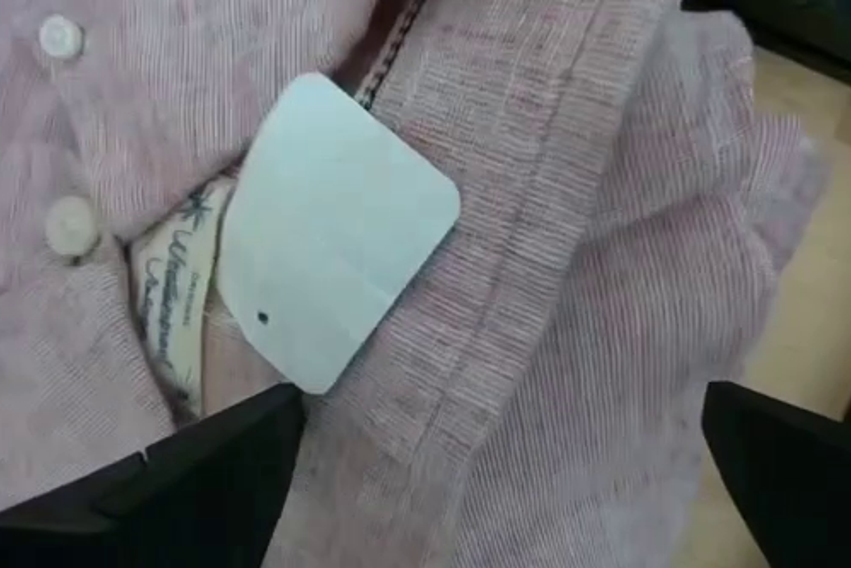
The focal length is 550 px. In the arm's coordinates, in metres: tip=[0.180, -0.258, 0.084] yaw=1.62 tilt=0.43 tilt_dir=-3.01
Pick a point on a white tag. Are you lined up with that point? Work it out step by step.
White tag: pixel (336, 226)
Going straight down, the gripper lands at: (500, 404)
Offset right in the picture: about -0.028 m
Offset up in the picture: about 0.031 m
Picture right, in the arm's axes = (cos(yaw), sin(yaw)) = (cos(1.62), sin(1.62)) = (-0.049, 0.999)
Picture up, in the arm's axes = (-sin(yaw), cos(yaw)) = (-0.999, -0.049)
Move = offset right * picture right + offset up * picture up = -0.028 * (-0.049, 0.999) + 0.031 * (-0.999, -0.049) = (-0.030, -0.029) m
New position = tip + move = (0.180, -0.258) + (-0.030, -0.029) = (0.150, -0.287) m
Length of the move = sqrt((-0.030)^2 + (-0.029)^2) = 0.042 m
Lined up (within 0.02 m)? 0.042 >= 0.02, so no
